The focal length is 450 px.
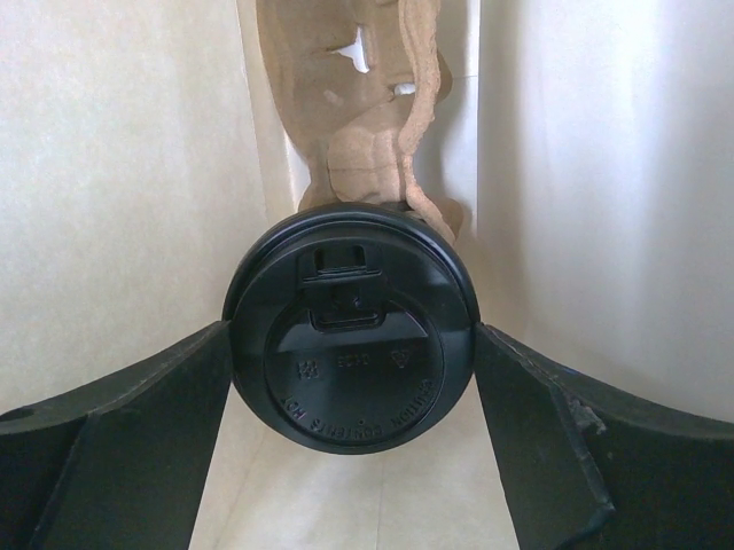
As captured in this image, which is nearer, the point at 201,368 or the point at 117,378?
the point at 117,378

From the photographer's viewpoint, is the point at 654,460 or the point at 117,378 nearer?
the point at 654,460

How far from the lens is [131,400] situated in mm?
82

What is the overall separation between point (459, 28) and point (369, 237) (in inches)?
5.99

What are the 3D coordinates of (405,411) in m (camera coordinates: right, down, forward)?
(0.015, 0.042, 0.143)

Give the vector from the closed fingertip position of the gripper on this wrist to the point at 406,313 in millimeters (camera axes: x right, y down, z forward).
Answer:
(16, -8, -14)

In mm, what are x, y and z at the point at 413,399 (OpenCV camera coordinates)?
(17, 38, 142)

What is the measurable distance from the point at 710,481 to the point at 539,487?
4.9 centimetres

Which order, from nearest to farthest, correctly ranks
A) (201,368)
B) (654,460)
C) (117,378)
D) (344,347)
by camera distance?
(654,460)
(117,378)
(201,368)
(344,347)

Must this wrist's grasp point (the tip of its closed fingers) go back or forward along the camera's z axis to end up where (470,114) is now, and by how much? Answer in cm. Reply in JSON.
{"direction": "forward", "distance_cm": 8.7}

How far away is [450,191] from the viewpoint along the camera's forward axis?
9.97 inches

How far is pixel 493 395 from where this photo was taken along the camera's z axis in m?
0.127

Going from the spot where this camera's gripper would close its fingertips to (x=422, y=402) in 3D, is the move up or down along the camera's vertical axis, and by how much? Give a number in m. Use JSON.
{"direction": "down", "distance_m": 0.021}

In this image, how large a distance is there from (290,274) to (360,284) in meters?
0.021

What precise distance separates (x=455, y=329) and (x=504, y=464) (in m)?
0.039

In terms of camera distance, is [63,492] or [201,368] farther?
[201,368]

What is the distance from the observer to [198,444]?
118 mm

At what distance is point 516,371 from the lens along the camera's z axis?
0.109 m

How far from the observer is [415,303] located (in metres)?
0.135

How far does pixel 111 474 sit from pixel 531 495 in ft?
0.283

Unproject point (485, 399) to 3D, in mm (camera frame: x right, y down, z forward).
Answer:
(39, 36, 135)

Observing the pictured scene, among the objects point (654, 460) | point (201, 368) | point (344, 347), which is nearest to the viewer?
point (654, 460)

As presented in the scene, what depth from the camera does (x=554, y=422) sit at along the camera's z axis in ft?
0.292

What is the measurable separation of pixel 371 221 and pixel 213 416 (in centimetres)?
7.3

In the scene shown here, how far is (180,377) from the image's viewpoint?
104 millimetres

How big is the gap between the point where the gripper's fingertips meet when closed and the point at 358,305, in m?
0.017

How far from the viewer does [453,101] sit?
0.236 meters
